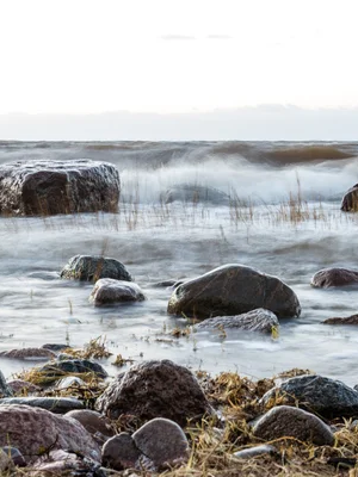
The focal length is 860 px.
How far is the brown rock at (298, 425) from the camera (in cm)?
354.8
